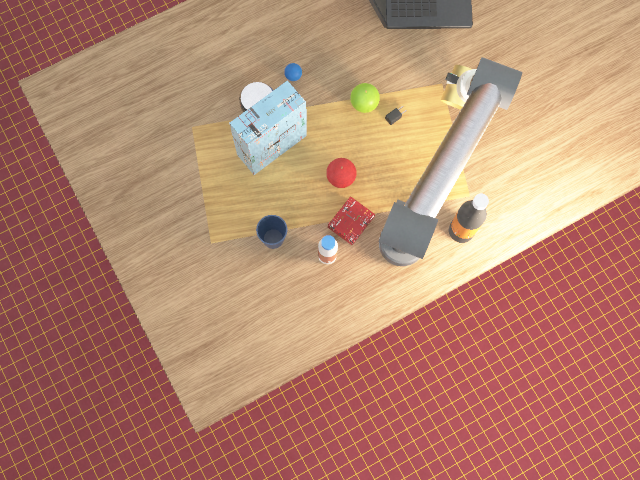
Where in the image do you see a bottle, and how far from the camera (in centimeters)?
(469, 219), 176.6 centimeters

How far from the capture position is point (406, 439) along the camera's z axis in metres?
2.495

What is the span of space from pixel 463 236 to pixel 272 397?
0.939 m

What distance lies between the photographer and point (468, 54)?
2.037 meters

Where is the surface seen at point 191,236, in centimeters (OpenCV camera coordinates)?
(-29.4, -0.8, 191.4)

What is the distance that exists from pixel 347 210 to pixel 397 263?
6.53 inches

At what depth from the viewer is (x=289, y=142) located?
1.932 meters

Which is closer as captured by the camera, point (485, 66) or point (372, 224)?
point (485, 66)

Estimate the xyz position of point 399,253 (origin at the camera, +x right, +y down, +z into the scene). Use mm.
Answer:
(178, 30, 1873)

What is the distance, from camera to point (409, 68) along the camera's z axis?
202.6cm

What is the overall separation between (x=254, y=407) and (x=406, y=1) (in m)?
1.250

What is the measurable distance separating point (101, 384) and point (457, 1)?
1.503 metres

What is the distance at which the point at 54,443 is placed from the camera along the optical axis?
97.70 inches

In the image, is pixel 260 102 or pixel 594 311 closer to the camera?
pixel 260 102

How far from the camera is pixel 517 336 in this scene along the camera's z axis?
8.452ft

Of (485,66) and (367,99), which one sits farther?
(367,99)

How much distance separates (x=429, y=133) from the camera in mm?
1983

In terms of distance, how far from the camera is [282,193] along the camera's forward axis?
194.1cm
